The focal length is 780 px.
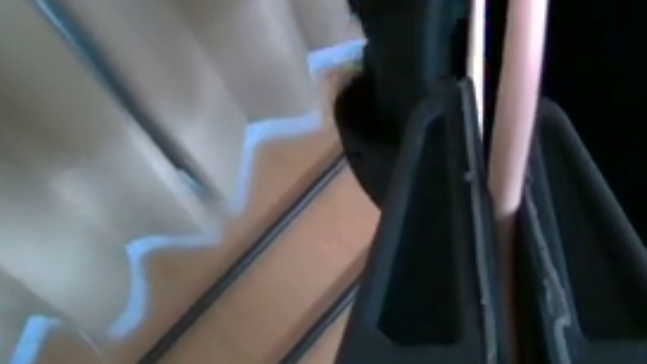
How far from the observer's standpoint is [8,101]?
940mm

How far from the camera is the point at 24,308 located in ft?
4.097

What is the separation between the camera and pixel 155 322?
131.4 centimetres

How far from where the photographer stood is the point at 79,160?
1.090m

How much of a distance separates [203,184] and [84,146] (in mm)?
247

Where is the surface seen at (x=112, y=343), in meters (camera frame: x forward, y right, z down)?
(1.314, -0.330, 0.258)

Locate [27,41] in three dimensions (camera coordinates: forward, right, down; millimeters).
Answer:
(863, -308, -150)

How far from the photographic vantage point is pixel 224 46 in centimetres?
116.1

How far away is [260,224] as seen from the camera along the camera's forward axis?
4.412 feet

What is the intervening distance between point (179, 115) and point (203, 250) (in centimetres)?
31.6

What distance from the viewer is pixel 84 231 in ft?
3.945

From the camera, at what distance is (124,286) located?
4.341ft

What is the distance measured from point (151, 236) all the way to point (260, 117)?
0.266m

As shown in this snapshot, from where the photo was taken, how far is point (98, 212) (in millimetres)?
1217

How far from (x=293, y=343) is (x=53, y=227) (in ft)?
1.296

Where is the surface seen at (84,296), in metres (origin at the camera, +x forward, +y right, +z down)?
(1.238, -0.353, 0.171)
